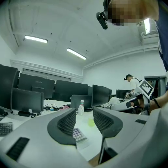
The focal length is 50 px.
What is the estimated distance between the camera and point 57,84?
0.821 metres

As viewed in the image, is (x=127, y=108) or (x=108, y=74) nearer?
(x=127, y=108)

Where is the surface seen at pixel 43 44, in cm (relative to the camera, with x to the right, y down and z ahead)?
(-239.2, -234.9, 195.5)

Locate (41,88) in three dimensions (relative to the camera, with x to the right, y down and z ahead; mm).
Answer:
(-595, 64, 562)

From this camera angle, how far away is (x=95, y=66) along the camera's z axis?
3.371m

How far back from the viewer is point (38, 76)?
2.647 meters

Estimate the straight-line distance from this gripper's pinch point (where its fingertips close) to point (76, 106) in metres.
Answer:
0.647

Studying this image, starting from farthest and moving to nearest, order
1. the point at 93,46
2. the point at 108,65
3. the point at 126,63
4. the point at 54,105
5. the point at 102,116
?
the point at 108,65 → the point at 93,46 → the point at 126,63 → the point at 54,105 → the point at 102,116

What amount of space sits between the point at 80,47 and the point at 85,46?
30.4 centimetres

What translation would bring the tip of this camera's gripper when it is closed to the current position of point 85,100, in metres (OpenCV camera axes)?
(0.017, 0.211, 0.667)

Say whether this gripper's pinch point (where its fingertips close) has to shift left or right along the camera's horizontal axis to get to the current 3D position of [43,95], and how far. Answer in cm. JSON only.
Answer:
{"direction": "left", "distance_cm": 49.3}

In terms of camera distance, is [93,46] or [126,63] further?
[93,46]

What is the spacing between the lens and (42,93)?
1.574 feet

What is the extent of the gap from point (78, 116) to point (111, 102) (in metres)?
0.974

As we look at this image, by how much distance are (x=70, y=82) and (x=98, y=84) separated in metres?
2.363

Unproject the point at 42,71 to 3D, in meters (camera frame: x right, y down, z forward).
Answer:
(-2.732, -0.839, 2.607)

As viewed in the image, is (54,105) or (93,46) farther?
(93,46)

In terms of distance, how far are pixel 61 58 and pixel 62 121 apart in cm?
385.4

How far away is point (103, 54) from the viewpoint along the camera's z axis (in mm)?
2773

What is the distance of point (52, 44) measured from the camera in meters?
2.108

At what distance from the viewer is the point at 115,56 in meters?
2.106

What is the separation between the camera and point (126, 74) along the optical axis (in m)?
1.901

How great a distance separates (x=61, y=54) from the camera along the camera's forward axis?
117.71 inches

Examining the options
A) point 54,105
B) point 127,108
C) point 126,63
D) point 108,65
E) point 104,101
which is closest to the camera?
point 127,108

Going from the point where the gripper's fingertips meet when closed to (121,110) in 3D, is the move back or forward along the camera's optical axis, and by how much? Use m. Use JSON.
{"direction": "forward", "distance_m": 0.025}

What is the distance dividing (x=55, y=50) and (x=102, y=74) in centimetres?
338.6

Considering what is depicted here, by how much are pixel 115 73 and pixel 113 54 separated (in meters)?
1.040
